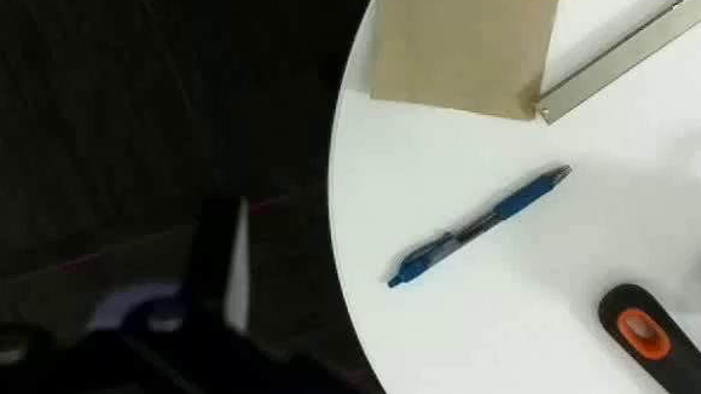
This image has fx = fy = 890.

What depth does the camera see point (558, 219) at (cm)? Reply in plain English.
Its depth is about 58.7 cm.
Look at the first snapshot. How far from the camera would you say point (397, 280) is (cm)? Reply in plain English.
Point (397, 280) sits about 60.4 cm away.
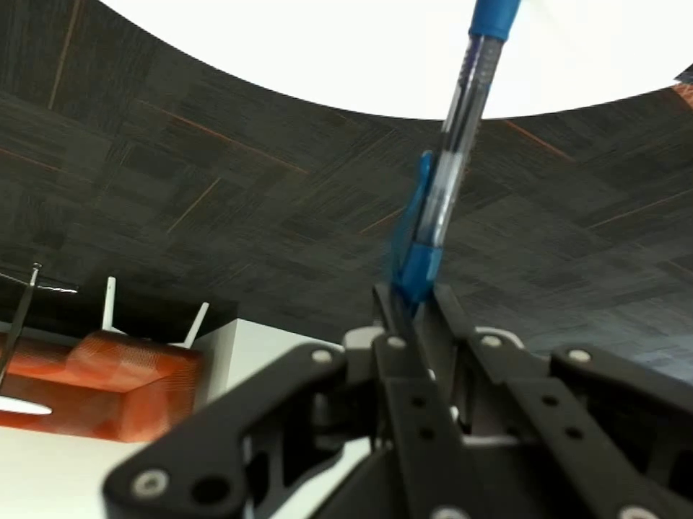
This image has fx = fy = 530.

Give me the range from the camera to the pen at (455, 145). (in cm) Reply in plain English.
Maybe 15.6 cm.
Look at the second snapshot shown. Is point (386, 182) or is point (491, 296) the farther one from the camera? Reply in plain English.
Point (491, 296) lies farther out.
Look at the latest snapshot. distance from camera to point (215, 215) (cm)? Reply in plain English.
It's about 233.3 cm away.
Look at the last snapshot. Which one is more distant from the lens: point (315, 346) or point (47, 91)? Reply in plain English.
Point (47, 91), I'd say.
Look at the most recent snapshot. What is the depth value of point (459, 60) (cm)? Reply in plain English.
About 38.1 cm.
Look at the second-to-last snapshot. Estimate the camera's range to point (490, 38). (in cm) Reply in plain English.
Estimated at 54.3 cm.
